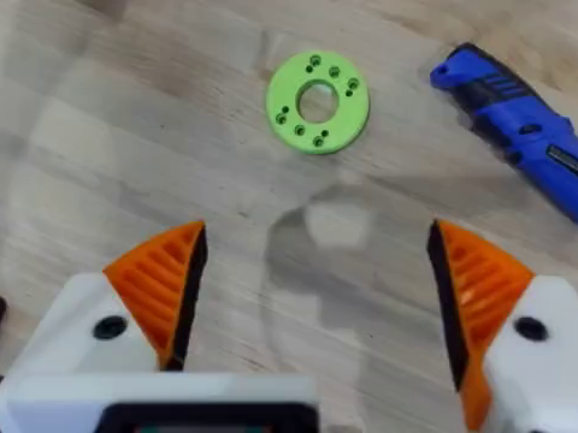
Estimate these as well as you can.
measured depth of point 414,355	40.0 cm
point 172,158 camera distance	41.4 cm
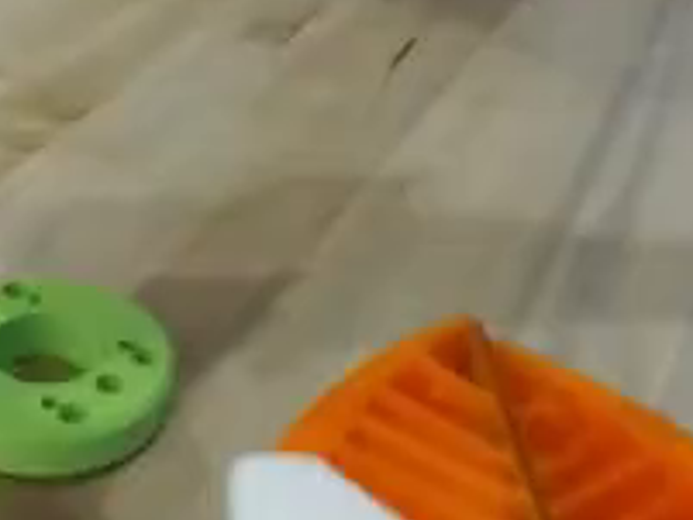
measured depth of point 667,301	53.2 cm
point 570,180 camera distance	60.8 cm
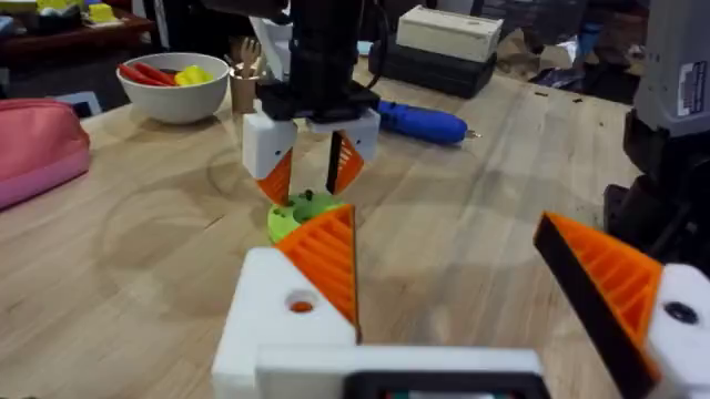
measured depth of point 614,292	15.8 cm
point 290,220 camera distance	41.1 cm
